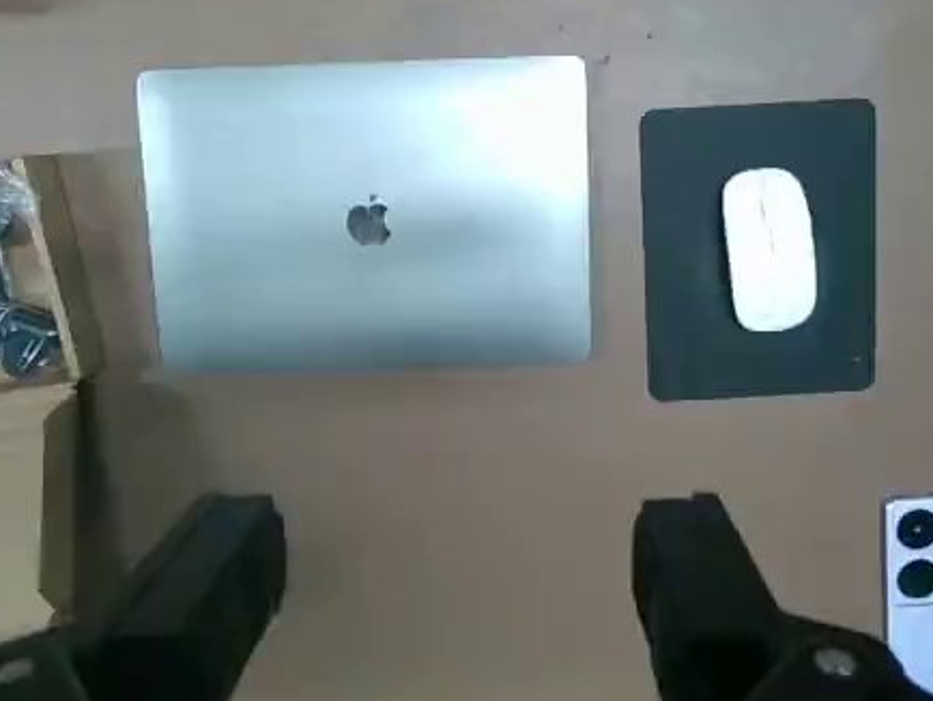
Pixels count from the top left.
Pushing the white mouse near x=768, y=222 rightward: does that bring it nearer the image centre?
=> no
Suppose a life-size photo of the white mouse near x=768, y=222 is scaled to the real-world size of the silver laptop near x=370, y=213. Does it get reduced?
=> no
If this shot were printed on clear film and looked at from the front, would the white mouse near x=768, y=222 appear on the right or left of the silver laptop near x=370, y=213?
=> right
